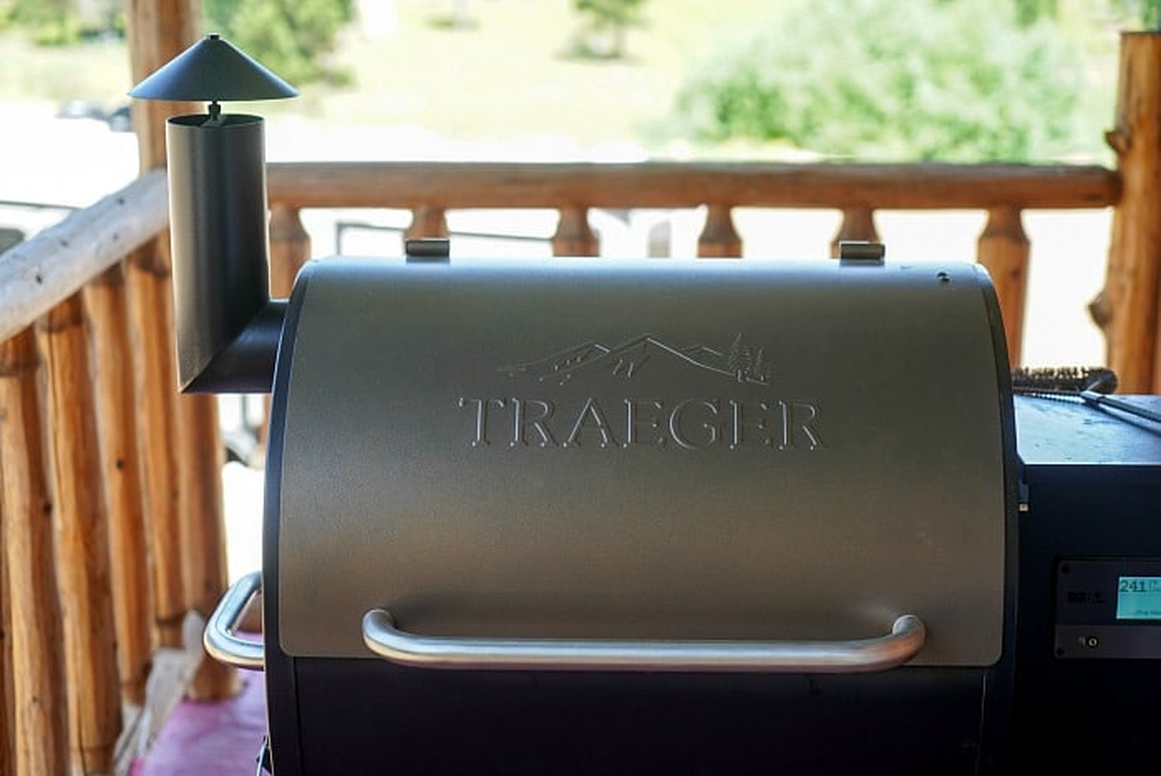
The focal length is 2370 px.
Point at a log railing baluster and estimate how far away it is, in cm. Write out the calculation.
Location: (123, 480)
Edge pixels: (106, 271), (140, 705)
Size in pixels = sqrt((140 - 106)**2 + (705 - 271)**2) = 435 px
True size ~ 60.5 cm
Depth = focal length * true size / size in pixels = 2370 * 60.5 / 435 = 329.6 cm
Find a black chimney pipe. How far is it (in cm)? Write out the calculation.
Location: (219, 218)
Edge pixels: (209, 35), (229, 390)
Size in pixels = sqrt((229 - 209)**2 + (390 - 35)**2) = 356 px
True size ~ 30.7 cm
Depth = focal length * true size / size in pixels = 2370 * 30.7 / 356 = 204.4 cm
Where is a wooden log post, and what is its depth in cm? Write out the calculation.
Location: (82, 539)
Edge pixels: (65, 300), (98, 771)
Size in pixels = sqrt((98 - 65)**2 + (771 - 300)**2) = 472 px
True size ~ 61.5 cm
Depth = focal length * true size / size in pixels = 2370 * 61.5 / 472 = 308.8 cm
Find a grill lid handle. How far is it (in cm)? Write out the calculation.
Location: (642, 654)
Edge pixels: (364, 639), (916, 654)
Size in pixels = sqrt((916 - 364)**2 + (654 - 639)**2) = 552 px
True size ~ 42.5 cm
Depth = focal length * true size / size in pixels = 2370 * 42.5 / 552 = 182.5 cm
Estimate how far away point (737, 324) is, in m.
1.95
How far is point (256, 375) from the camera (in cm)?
203.4
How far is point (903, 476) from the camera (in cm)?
186.6
